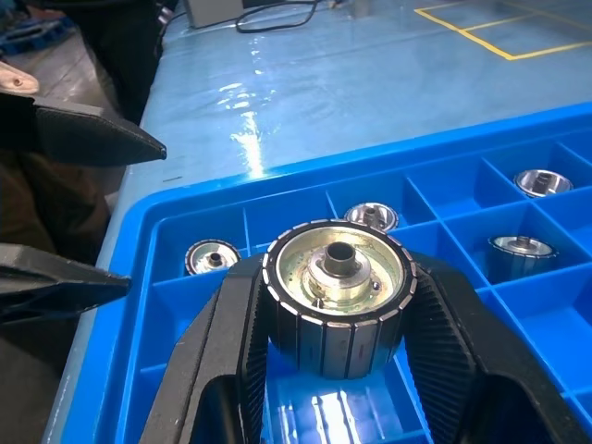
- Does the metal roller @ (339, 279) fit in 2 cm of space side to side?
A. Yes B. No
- B
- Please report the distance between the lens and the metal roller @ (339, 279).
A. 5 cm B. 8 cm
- B
